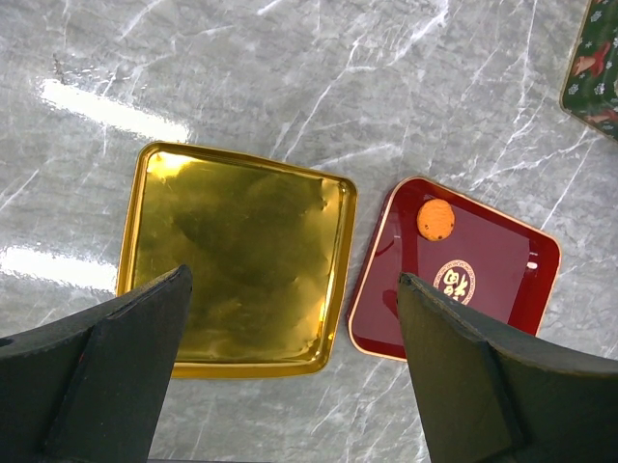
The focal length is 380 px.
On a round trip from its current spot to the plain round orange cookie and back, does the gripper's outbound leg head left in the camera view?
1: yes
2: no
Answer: 2
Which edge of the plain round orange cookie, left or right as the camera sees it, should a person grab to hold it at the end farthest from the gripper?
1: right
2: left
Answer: 1
